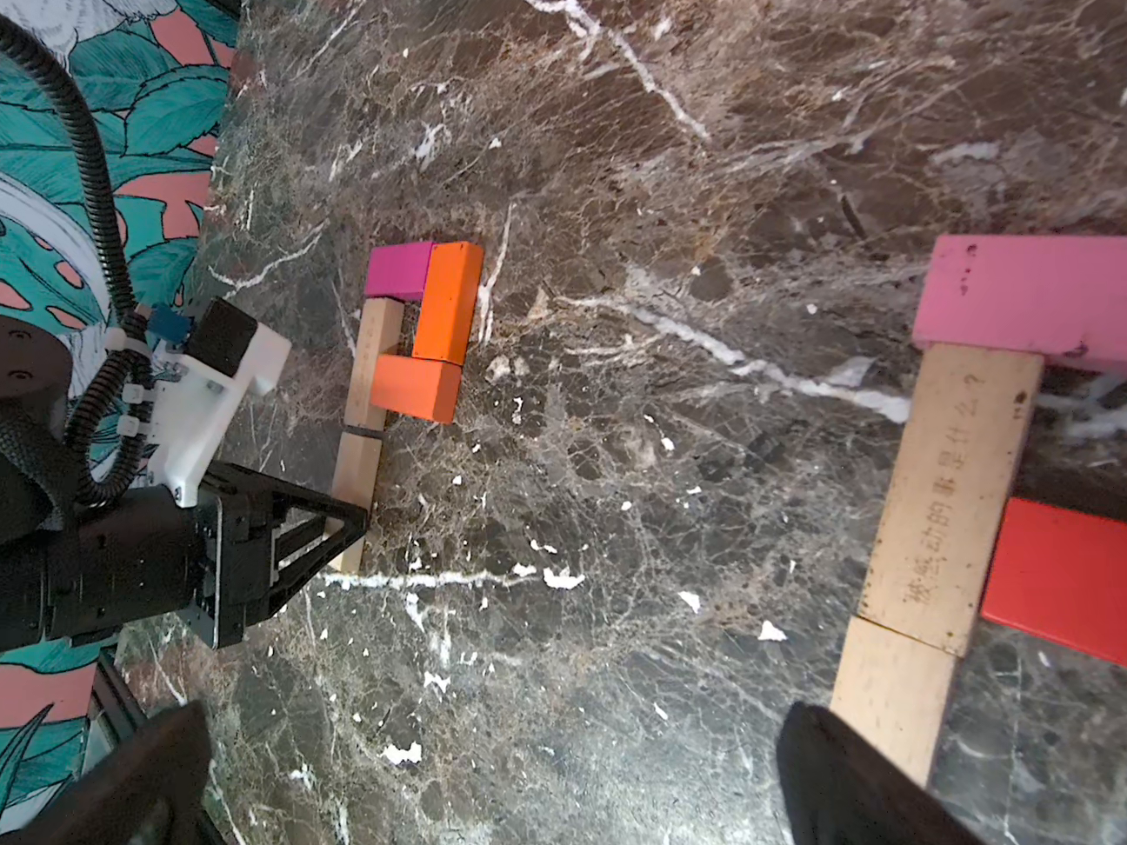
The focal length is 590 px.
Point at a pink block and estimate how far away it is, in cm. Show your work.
Position in the image: (1112, 304)
Edges: (1094, 370), (1096, 237)
Span in pixels = √((1096 − 1094)² + (370 − 237)²) = 133 px
Actual span ≈ 3.1 cm
Depth = focal length × actual span / span in pixels = 590 × 3.1 / 133 = 13.8 cm
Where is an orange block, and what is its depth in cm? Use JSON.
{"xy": [456, 261], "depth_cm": 31.2}
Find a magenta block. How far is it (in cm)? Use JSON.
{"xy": [399, 264], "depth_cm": 34.8}
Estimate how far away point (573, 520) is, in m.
0.254
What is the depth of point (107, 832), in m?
0.071
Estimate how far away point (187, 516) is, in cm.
27.2
